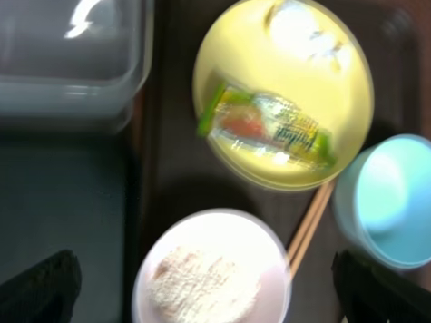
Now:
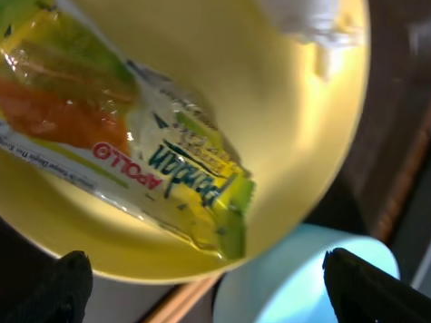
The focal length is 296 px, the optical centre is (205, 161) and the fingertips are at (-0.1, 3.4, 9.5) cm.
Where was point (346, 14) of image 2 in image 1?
[338, 41]
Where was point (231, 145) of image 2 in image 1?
[309, 120]
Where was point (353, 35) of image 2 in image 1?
[345, 47]
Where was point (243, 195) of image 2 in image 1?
[324, 141]
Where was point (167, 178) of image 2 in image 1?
[285, 142]
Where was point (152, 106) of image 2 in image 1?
[266, 114]
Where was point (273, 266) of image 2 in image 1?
[352, 173]
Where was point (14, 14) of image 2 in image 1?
[217, 96]
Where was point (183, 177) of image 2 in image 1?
[292, 140]
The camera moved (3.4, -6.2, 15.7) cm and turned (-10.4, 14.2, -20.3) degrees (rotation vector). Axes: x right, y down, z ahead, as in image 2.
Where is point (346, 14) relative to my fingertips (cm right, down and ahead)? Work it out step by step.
Same point in image 1: (338, 41)
Lens distortion: small
With the camera's turn undone = (338, 41) rotated by (10.4, -14.2, 20.3) degrees = (306, 31)
Disparity in x = 306 - 346 = -40 px
Pixels from centre = 306 - 205 = 101 px
Depth = (focal length * move right - pixels from centre * move ahead) / disparity = (296 * 3.4 - 101 * 15.7) / (-40) = (1006.4 - 1585.7) / (-40) = -579.3 / (-40) = 14.5 cm
Right of the camera = (x - centre x) * depth / focal length = (346 - 205) * 14.5 / 296 = 6.9 cm
Down from the camera = (y - centre y) * depth / focal length = (14 - 161) * 14.5 / 296 = -7.2 cm
Offset = (right, down, depth) - fingertips = (6.9, -7.2, 14.5) - (-0.1, 3.4, 9.5) = (7.0, -10.6, 5.0) cm
Between the fingers? no
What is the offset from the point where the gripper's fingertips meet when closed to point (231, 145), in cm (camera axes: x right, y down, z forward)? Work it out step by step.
Same point in image 1: (309, 120)
Lens distortion: small
With the camera's turn undone = (309, 120) rotated by (10.4, -14.2, 20.3) degrees = (252, 94)
Disparity in y = 94 - 145 = -51 px
Pixels from centre = 94 - 161 = -67 px
Depth = (focal length * move down - pixels from centre * move ahead) / disparity = (296 * (-6.2) - (-67) * 15.7) / (-51) = (-1835.2 - (-1051.9)) / (-51) = -783.3 / (-51) = 15.4 cm
Right of the camera = (x - centre x) * depth / focal length = (231 - 205) * 15.4 / 296 = 1.4 cm
Down from the camera = (y - centre y) * depth / focal length = (145 - 161) * 15.4 / 296 = -0.8 cm
Offset = (right, down, depth) - fingertips = (1.4, -0.8, 15.4) - (-0.1, 3.4, 9.5) = (1.5, -4.2, 5.9) cm
Between the fingers? no
